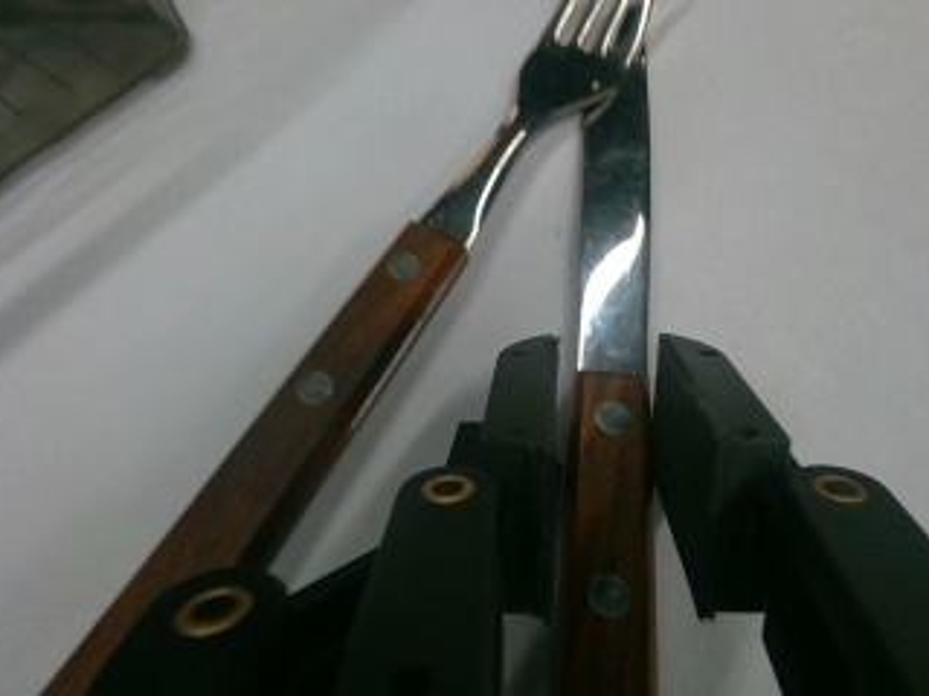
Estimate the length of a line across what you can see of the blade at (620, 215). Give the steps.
True span ≈ 1.3 cm
Edge pixels: (582, 214), (648, 216)
Span in pixels = √((648 − 582)² + (216 − 214)²) = 66 px
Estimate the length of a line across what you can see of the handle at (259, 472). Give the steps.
True span ≈ 1.2 cm
Edge pixels: (233, 452), (304, 507)
Span in pixels = √((304 − 233)² + (507 − 452)²) = 90 px
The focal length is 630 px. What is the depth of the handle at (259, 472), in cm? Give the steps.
Distance = focal length × true span ÷ span in pixels = 630 × 1.2 ÷ 90 = 8.4 cm
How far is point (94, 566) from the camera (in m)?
0.099
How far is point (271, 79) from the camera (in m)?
0.145
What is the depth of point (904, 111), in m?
0.151
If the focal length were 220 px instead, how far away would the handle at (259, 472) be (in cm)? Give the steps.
Distance = focal length × true span ÷ span in pixels = 220 × 1.2 ÷ 90 = 2.9 cm
